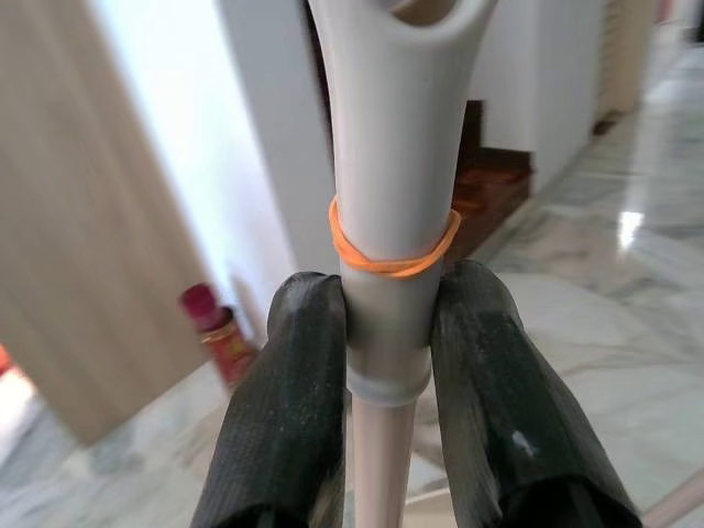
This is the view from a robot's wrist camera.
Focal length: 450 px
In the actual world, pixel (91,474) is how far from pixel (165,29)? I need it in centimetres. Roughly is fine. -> 95 centimetres
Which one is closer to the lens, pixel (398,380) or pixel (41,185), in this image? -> pixel (398,380)
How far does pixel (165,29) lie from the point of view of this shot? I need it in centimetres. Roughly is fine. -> 76 centimetres
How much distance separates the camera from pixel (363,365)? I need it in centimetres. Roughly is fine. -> 10 centimetres
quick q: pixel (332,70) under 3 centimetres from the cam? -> no
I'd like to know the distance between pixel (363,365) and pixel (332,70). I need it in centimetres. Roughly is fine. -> 6 centimetres
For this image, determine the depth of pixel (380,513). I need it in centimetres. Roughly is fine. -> 14 centimetres
